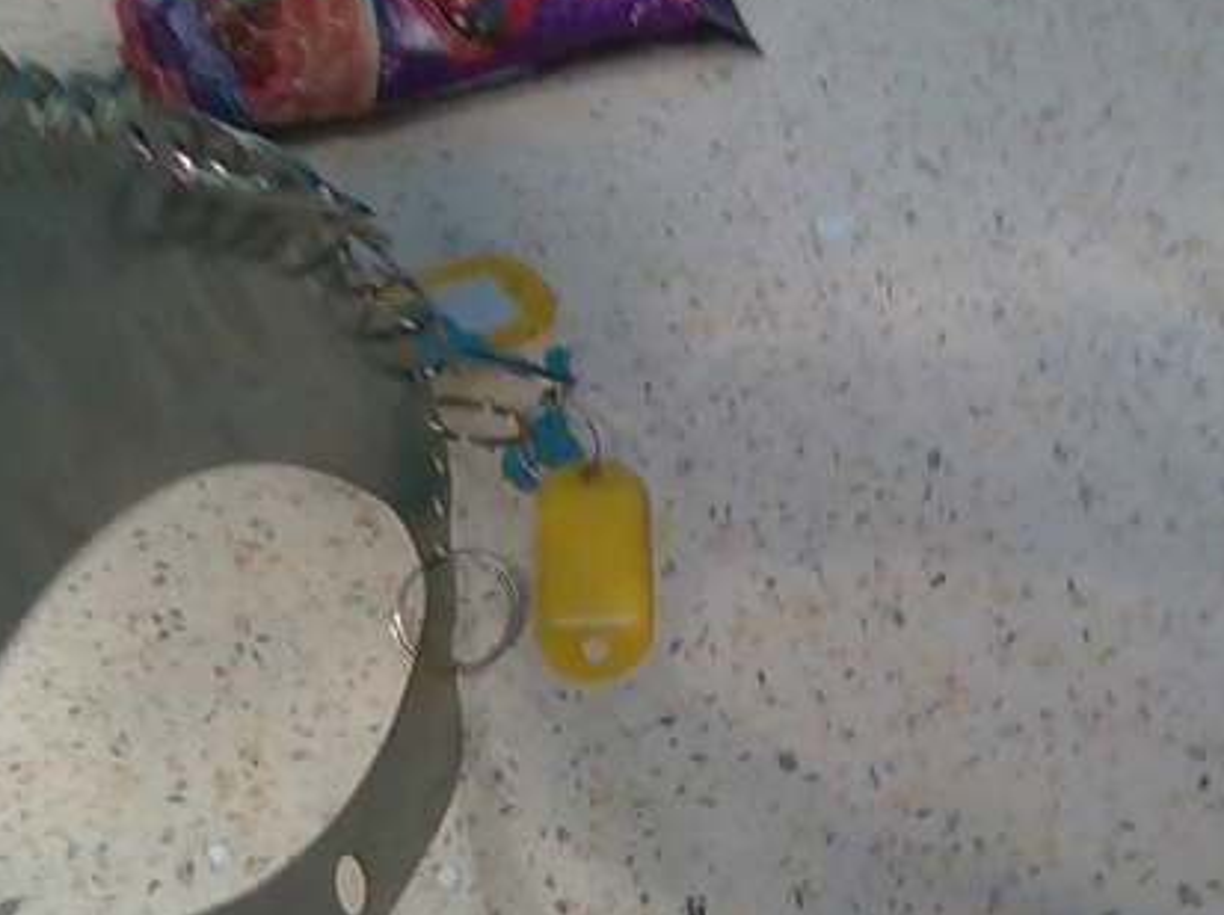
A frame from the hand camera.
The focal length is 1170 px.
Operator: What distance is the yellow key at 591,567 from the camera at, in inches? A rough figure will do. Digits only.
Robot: 9
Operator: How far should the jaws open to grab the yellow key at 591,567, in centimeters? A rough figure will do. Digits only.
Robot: 2
